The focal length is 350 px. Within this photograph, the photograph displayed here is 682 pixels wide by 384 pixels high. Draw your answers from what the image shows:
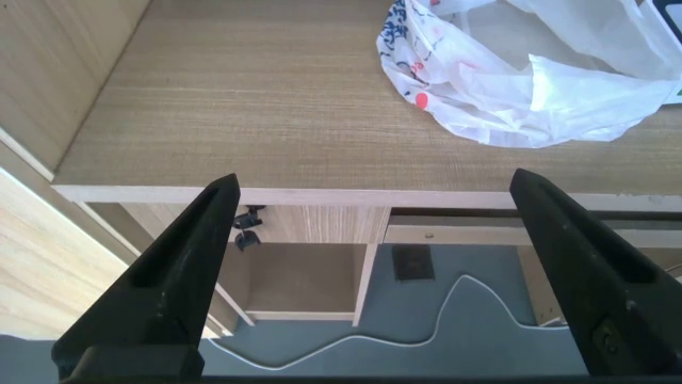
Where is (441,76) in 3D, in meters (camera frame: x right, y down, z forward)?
(0.092, -0.119, 0.332)

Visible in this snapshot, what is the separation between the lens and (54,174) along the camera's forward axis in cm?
30.4

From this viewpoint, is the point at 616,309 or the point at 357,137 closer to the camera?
the point at 616,309

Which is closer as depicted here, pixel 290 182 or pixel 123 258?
pixel 290 182

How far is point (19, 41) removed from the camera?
0.265 m

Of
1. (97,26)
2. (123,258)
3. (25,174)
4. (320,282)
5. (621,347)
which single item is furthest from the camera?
(320,282)

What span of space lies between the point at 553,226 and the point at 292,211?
29.2 cm

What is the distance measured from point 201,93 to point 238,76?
1.73 inches

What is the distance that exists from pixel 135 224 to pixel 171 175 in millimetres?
169

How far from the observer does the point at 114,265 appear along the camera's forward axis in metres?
0.429

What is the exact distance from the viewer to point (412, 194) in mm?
309

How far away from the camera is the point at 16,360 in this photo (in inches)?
33.25

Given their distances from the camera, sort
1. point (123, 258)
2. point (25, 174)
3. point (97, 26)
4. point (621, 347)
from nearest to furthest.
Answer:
point (621, 347) → point (25, 174) → point (97, 26) → point (123, 258)

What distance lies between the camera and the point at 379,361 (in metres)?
0.883

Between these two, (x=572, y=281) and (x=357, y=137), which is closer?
(x=572, y=281)

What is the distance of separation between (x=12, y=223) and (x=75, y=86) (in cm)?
15.1

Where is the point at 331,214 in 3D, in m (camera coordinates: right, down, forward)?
(-0.014, 0.015, 0.373)

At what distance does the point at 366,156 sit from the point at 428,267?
30.17 inches

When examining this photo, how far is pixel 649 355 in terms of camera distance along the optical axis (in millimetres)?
68

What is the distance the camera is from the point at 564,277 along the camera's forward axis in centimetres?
9.6

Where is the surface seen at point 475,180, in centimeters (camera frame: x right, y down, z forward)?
(11.9, -1.8, 31.6)

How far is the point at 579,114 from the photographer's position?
0.864ft
